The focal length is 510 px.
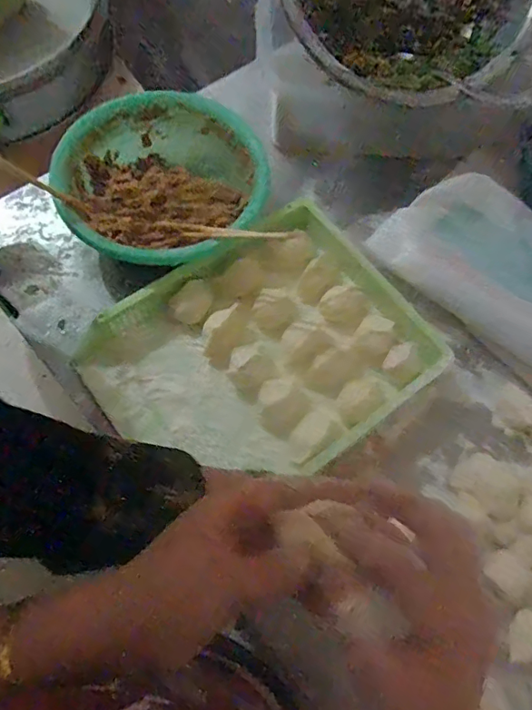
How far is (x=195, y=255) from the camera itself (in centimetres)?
59.1

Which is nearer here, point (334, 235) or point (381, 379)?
point (381, 379)

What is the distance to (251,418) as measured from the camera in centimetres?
55.5

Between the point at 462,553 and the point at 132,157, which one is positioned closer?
the point at 462,553

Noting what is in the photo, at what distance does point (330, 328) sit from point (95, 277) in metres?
0.295

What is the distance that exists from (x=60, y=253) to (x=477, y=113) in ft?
1.897

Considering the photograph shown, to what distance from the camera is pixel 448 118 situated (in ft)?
2.292

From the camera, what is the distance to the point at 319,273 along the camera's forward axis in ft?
2.061

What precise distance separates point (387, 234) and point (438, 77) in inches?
9.43

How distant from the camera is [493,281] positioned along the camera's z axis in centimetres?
63.7

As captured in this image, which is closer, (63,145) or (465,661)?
(465,661)

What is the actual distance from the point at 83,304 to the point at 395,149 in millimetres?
478

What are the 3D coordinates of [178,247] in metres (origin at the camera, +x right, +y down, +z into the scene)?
(-0.099, -0.122, 0.584)

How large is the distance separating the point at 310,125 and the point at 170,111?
0.622 ft

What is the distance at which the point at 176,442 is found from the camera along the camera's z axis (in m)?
0.561

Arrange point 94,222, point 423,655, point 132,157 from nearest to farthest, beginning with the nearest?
1. point 423,655
2. point 94,222
3. point 132,157

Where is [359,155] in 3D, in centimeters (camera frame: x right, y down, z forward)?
(13.4, -28.5, 73.5)

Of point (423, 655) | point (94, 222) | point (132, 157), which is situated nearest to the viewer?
point (423, 655)

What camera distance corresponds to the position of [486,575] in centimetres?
51.4

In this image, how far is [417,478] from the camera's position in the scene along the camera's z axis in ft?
1.844

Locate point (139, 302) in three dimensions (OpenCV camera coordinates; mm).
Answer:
(-140, -58, 570)

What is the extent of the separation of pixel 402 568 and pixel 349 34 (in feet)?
2.215

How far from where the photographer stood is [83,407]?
558 millimetres
